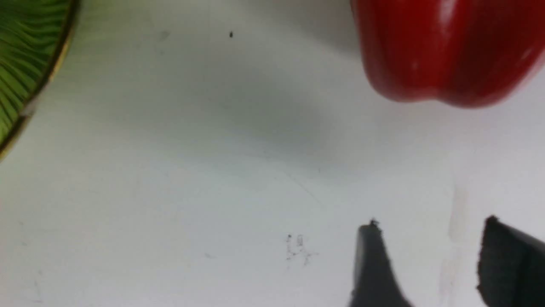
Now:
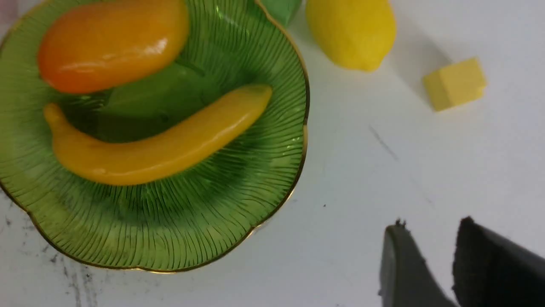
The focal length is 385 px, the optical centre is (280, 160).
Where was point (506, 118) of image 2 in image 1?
out of view
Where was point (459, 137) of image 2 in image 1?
out of view
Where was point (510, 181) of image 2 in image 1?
out of view
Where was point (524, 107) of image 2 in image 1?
out of view
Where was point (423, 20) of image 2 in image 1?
out of view
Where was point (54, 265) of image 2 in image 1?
out of view
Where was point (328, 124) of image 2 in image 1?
out of view
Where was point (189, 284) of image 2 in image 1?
out of view
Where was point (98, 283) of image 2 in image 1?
out of view
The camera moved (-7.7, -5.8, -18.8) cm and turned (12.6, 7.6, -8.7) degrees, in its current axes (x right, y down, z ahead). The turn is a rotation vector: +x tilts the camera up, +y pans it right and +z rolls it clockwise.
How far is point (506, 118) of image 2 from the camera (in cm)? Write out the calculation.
Same point in image 1: out of view, so can't triangulate
Depth by eye ~ 32.4 cm
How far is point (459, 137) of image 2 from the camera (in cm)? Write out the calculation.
Same point in image 1: out of view, so can't triangulate
Depth by eye ~ 32.4 cm
